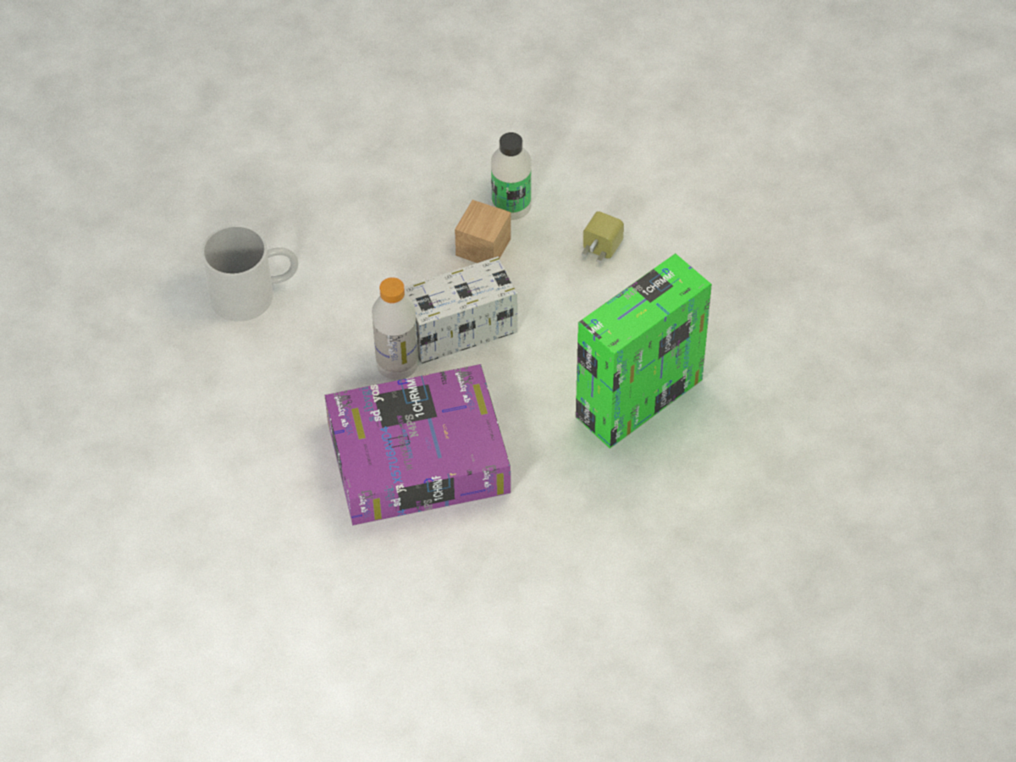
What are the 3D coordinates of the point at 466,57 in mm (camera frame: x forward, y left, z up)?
(3384, 58, 444)

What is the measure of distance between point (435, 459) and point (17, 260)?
0.653m

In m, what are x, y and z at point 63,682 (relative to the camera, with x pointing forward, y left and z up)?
(2.819, 0.509, -0.345)

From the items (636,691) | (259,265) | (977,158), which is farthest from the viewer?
(977,158)

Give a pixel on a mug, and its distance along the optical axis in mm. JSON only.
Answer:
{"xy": [241, 272], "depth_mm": 3162}

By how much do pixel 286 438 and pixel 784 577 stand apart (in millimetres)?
628

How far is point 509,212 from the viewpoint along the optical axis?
10.339 ft

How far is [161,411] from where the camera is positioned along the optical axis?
3039 millimetres

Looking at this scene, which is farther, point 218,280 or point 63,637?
point 218,280

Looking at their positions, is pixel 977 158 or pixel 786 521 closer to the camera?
pixel 786 521

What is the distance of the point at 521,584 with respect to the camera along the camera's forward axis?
289.1 centimetres

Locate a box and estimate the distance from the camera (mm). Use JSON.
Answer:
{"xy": [417, 444], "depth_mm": 2936}

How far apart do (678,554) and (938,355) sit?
444 mm

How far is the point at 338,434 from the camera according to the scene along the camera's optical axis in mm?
2945

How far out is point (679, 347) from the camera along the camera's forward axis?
9.691ft

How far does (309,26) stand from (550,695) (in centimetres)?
109.7

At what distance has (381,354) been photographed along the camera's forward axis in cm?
303.3

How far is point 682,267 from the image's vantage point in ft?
9.571

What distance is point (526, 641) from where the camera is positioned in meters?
2.846
